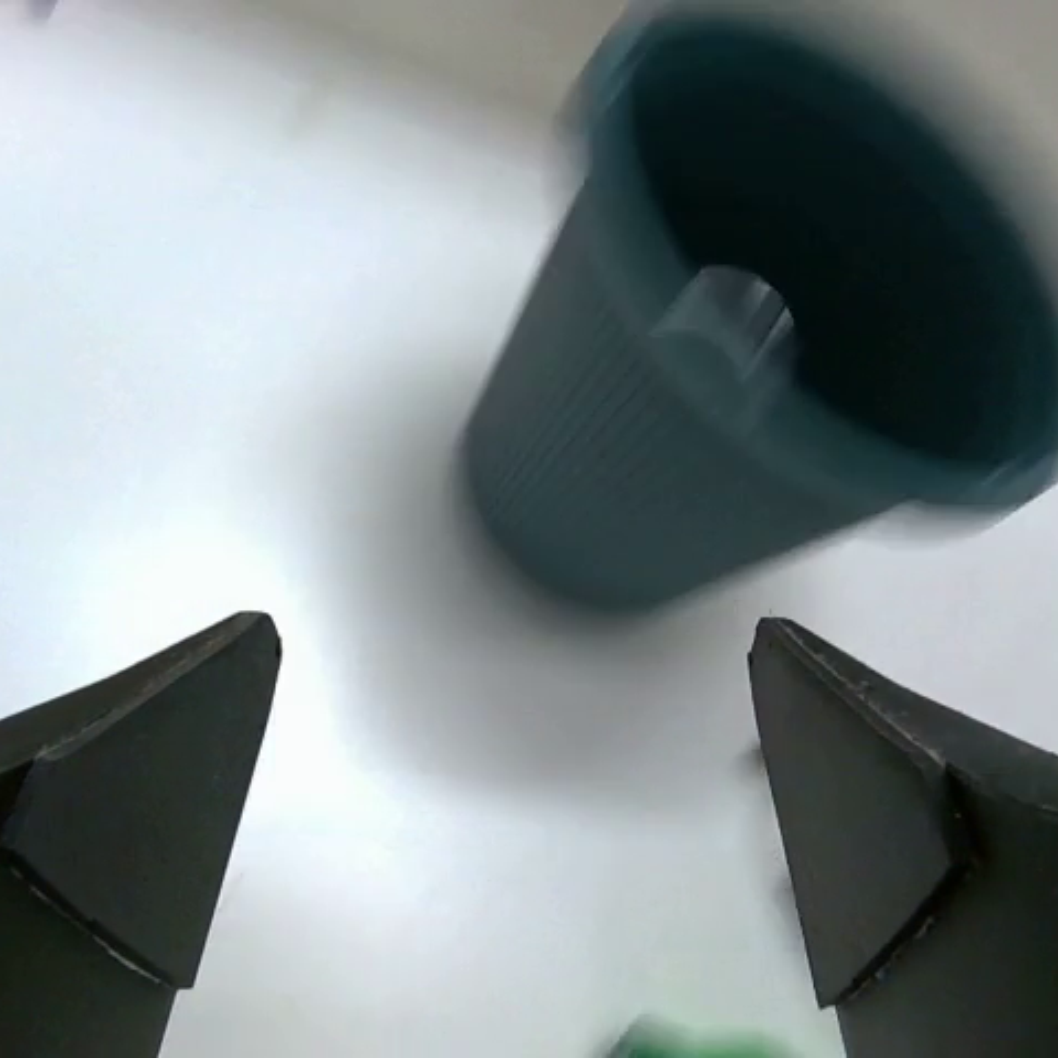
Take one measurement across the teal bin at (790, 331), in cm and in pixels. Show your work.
Physical size ≈ 23.3 cm
Edge pixels: (504, 353), (1007, 214)
Size in pixels = √((1007 - 504)² + (353 - 214)²) = 522 px
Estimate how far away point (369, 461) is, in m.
0.465
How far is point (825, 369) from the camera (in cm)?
46.5
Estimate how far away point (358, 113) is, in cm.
54.3
